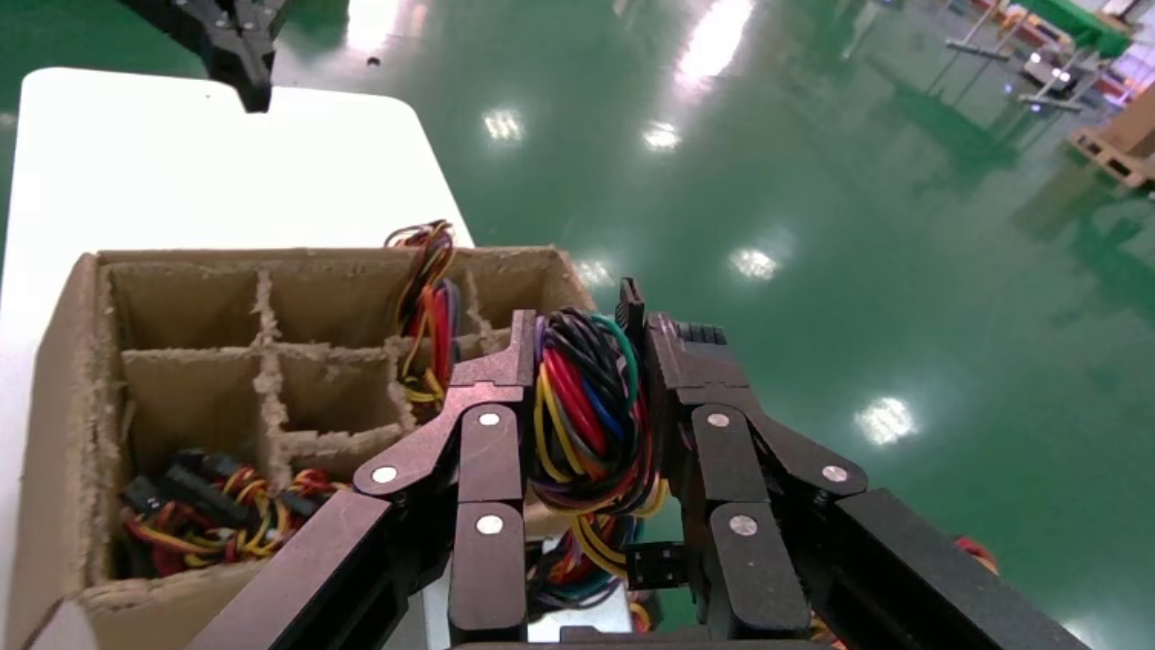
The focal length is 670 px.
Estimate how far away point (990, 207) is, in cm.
387.4
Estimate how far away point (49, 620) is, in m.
0.346
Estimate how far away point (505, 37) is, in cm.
324.7
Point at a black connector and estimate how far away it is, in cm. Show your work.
Pixel: (183, 483)
Edge pixels: (166, 475), (254, 526)
Apparent span = √((254 - 166)² + (526 - 475)²) = 102 px
True span ≈ 5.6 cm
Distance = focal length · true span / apparent span = 670 · 5.6 / 102 = 36.8 cm
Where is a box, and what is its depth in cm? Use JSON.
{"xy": [224, 351], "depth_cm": 47.8}
